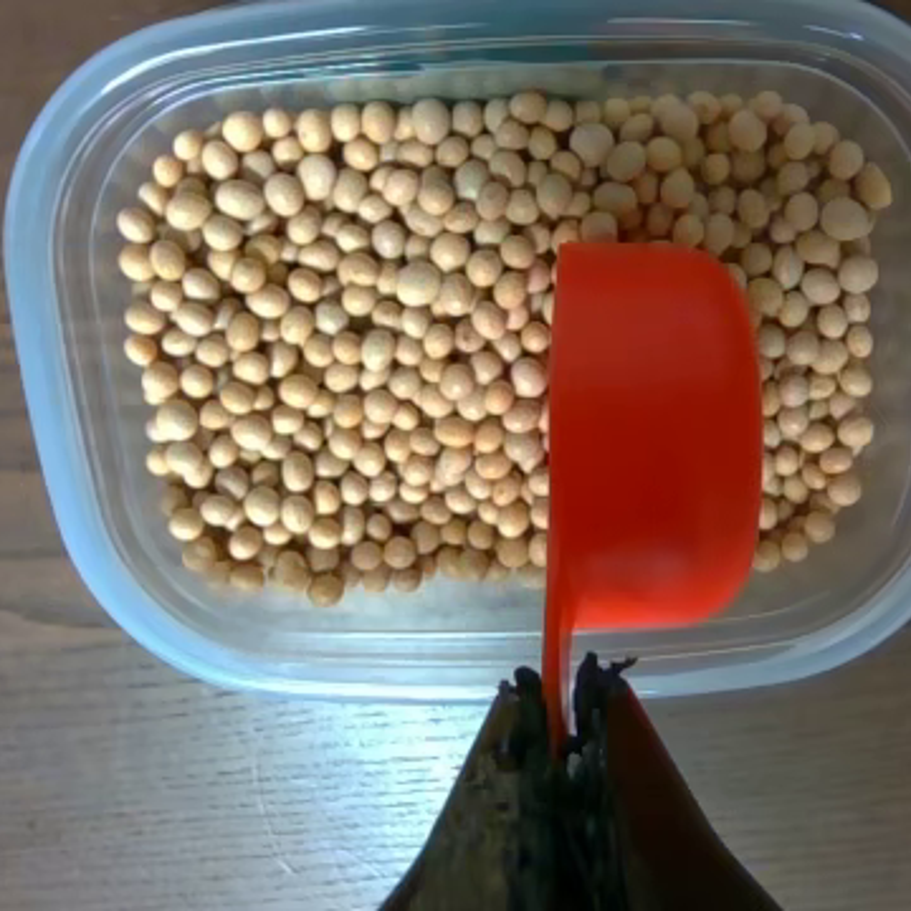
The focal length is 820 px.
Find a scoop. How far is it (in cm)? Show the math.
Pixel: (656, 368)
Opposite edges: (552, 490), (757, 496)
Span in pixels = sqrt((757 - 552)^2 + (496 - 490)^2) = 205 px
Physical span: about 2.6 cm
Distance = focal length * physical span / span in pixels = 820 * 2.6 / 205 = 10.4 cm
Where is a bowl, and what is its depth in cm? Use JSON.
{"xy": [431, 644], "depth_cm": 16.0}
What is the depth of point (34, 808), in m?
0.242
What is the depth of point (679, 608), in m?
0.105
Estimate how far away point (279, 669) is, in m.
0.149
